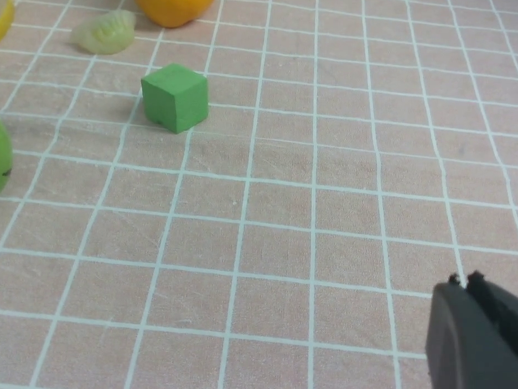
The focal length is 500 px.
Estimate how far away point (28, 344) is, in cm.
26.7
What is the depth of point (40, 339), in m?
0.269
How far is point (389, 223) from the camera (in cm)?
33.9
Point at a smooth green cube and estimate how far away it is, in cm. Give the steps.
Pixel: (174, 87)
Edges: (172, 63), (179, 132)
Size in pixels = √((179 - 172)² + (132 - 63)²) = 69 px
True size ≈ 5.3 cm
Distance from the camera = focal length × true size / size in pixels = 500 × 5.3 / 69 = 38.4 cm
